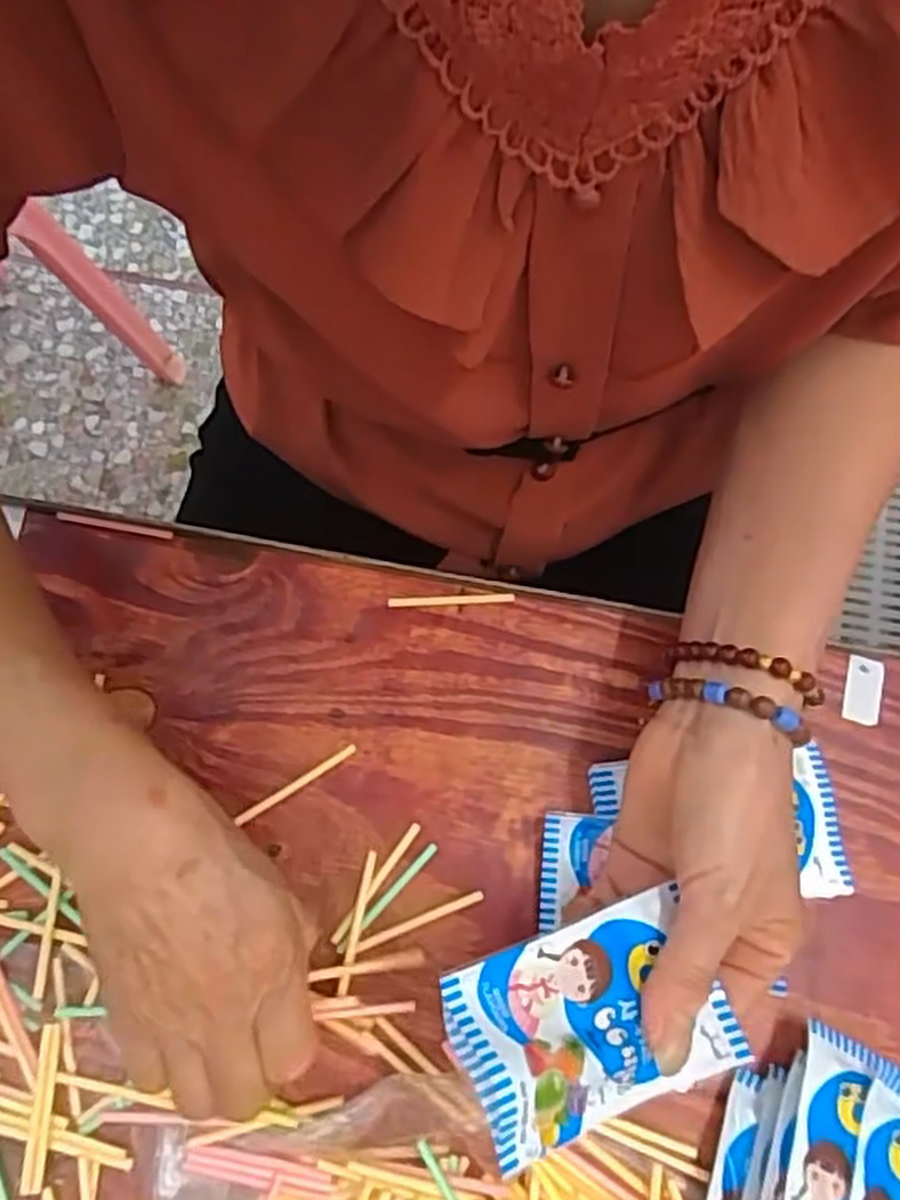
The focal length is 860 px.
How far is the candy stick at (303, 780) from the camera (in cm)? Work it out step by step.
Edges: (235, 824), (357, 747)
Actual size: about 6.8 cm
Size in pixels = sqrt((357 - 235)^2 + (824 - 747)^2) = 144 px
Depth = focal length * actual size / size in pixels = 860 * 6.8 / 144 = 40.6 cm
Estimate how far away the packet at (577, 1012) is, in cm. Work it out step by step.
Edges: (476, 1098), (720, 984)
Actual size: about 9.2 cm
Size in pixels = sqrt((720 - 476)^2 + (1098 - 984)^2) = 269 px
Depth = focal length * actual size / size in pixels = 860 * 9.2 / 269 = 29.4 cm
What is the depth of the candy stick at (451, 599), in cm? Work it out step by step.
Edges: (387, 603), (515, 598)
Actual size: about 6.4 cm
Size in pixels = sqrt((515 - 387)^2 + (603 - 598)^2) = 128 px
Depth = focal length * actual size / size in pixels = 860 * 6.4 / 128 = 43.0 cm
